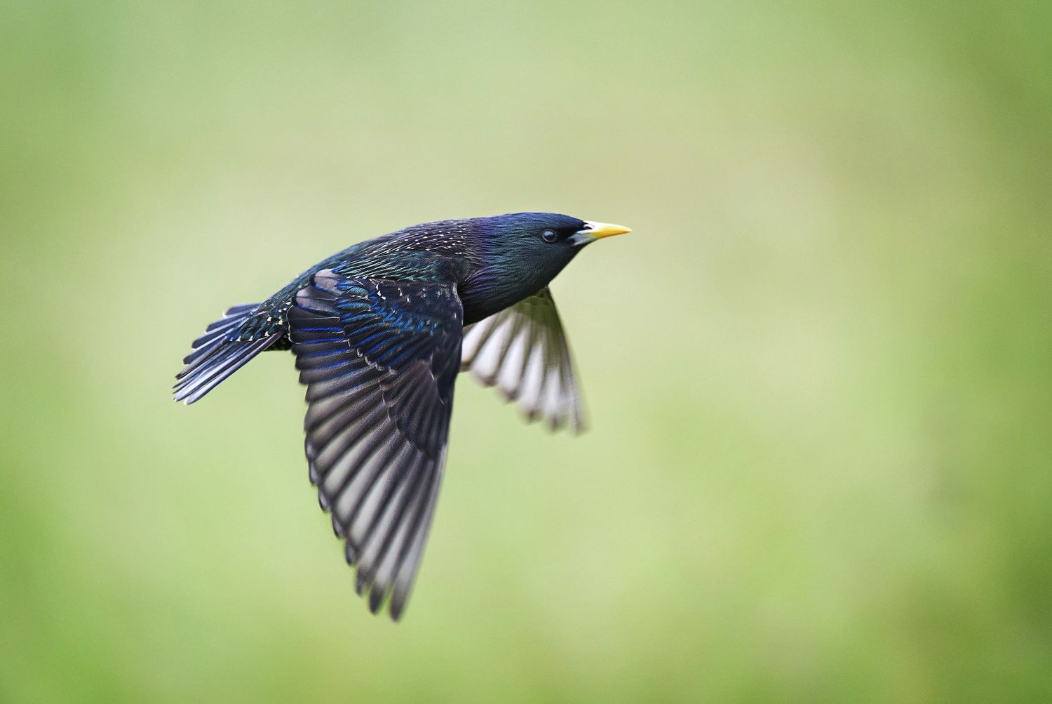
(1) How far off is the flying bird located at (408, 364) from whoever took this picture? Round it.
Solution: 24 in
